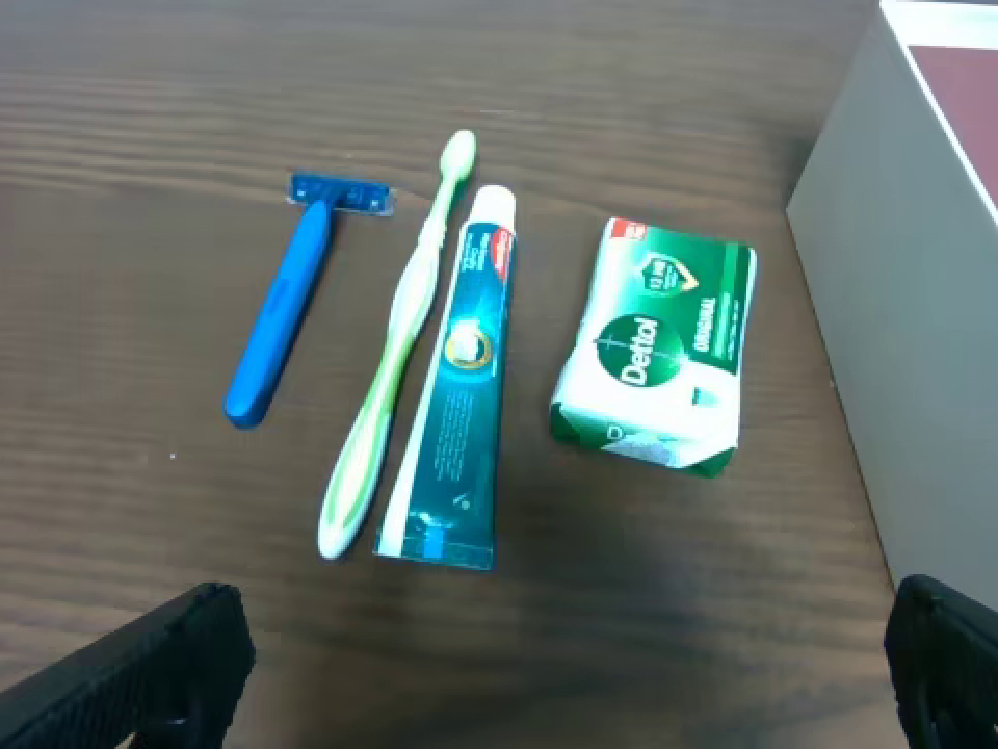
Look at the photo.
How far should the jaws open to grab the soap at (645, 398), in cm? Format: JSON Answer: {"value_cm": 5.2}
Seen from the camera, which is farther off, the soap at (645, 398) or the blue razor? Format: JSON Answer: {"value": "blue razor"}
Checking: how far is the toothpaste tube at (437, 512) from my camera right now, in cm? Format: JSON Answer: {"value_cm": 19.9}
